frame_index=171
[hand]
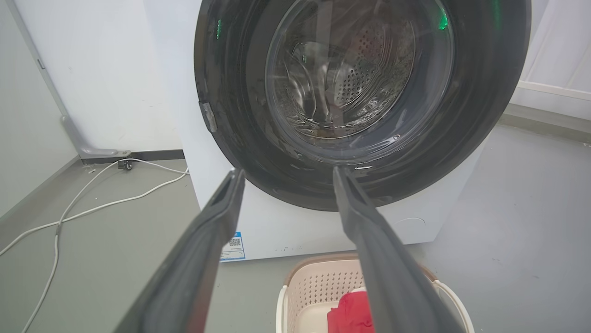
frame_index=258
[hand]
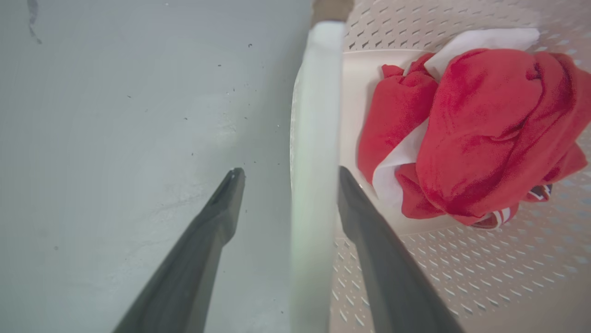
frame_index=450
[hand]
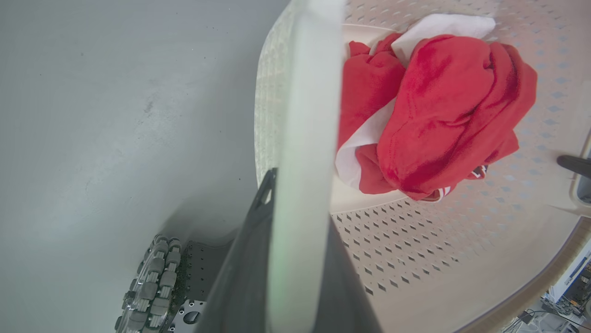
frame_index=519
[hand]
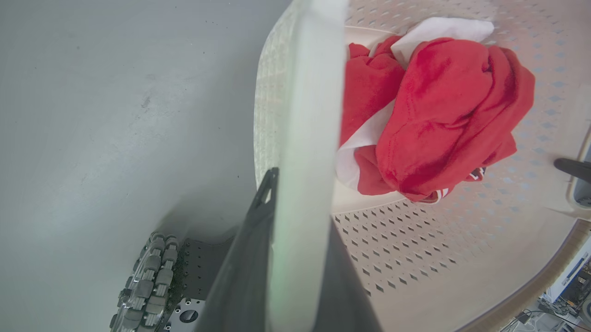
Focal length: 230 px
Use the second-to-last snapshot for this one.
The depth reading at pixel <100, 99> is 0.36 m.
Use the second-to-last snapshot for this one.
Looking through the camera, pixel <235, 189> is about 0.47 m away.
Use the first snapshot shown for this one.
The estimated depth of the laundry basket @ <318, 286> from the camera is 0.51 m.
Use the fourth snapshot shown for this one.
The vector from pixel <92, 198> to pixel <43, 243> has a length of 0.13 m.
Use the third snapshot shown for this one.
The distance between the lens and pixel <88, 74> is 0.35 m.
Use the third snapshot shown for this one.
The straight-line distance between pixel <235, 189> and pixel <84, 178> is 0.26 m.
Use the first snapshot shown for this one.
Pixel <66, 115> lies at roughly 0.93 m from the camera.
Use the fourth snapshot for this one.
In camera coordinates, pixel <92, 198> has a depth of 0.39 m.
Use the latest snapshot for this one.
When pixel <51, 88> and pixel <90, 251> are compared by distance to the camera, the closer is pixel <51, 88>.
